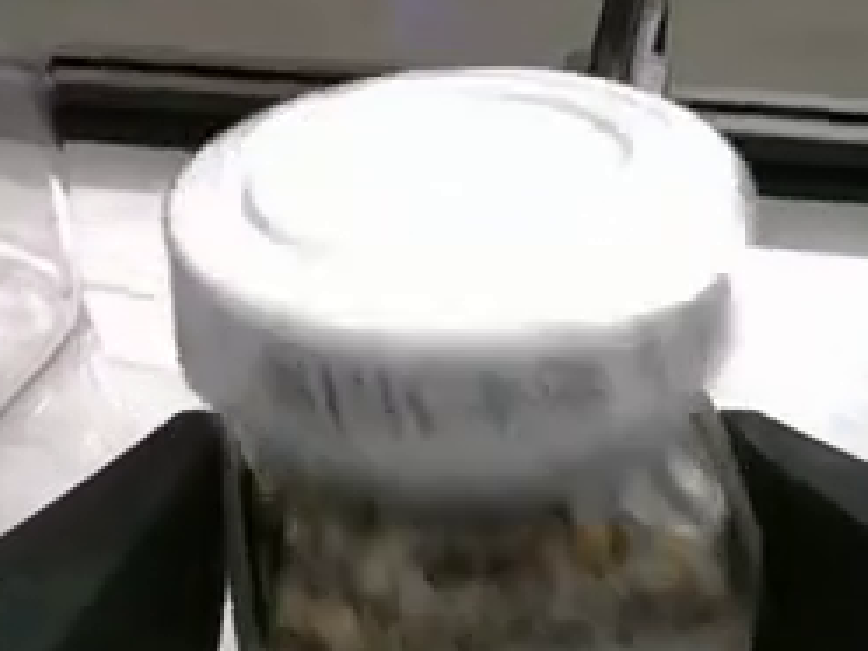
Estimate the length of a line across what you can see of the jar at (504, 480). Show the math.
Real size ≈ 4.2 cm
Edge pixels: (228, 488), (735, 475)
Size in the image = √((735 − 228)² + (488 − 475)²) = 507 px
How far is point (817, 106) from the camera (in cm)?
27.0
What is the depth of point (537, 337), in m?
0.076
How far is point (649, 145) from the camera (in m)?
0.092
